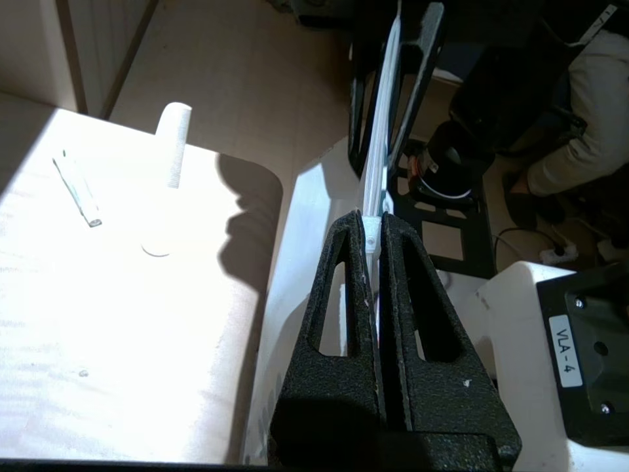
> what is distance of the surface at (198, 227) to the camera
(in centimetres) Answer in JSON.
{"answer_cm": 36.1}
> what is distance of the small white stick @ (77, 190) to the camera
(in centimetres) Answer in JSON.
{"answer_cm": 33.7}
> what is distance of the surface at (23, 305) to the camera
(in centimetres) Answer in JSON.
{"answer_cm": 29.2}
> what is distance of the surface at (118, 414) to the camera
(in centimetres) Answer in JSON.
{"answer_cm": 27.5}
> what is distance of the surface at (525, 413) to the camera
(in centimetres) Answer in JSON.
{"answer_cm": 24.1}
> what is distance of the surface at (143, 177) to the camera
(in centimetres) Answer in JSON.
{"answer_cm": 36.8}
